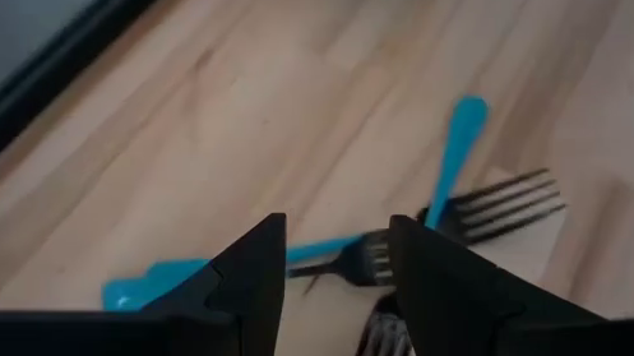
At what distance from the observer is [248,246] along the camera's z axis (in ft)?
0.273

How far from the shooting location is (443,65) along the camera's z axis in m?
0.250

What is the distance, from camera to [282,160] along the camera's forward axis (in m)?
0.230

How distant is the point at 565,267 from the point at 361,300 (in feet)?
0.325

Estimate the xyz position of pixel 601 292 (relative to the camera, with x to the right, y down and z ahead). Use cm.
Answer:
(13.2, 5.3, 19.5)

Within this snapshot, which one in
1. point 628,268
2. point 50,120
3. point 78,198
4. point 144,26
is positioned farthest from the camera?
point 144,26

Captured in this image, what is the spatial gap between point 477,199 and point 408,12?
134mm

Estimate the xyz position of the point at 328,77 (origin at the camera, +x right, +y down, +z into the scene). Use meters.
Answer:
(0.007, -0.062, 0.251)

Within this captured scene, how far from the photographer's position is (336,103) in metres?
0.243

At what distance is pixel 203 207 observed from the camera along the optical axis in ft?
0.726

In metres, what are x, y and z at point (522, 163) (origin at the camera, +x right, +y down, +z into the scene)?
(0.110, -0.008, 0.222)

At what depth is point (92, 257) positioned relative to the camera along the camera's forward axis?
213 mm

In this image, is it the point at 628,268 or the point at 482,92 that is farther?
the point at 482,92

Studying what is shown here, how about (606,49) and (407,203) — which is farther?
(606,49)

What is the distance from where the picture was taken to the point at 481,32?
0.259 meters

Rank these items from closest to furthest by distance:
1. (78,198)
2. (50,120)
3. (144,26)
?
(78,198) < (50,120) < (144,26)

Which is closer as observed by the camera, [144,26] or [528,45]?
[528,45]

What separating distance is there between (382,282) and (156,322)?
0.174 meters

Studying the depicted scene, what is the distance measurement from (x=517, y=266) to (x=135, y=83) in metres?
0.241

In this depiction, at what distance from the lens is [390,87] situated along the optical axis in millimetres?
246

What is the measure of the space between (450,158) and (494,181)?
0.025 m

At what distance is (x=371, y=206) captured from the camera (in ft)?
0.711

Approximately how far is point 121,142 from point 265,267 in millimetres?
200
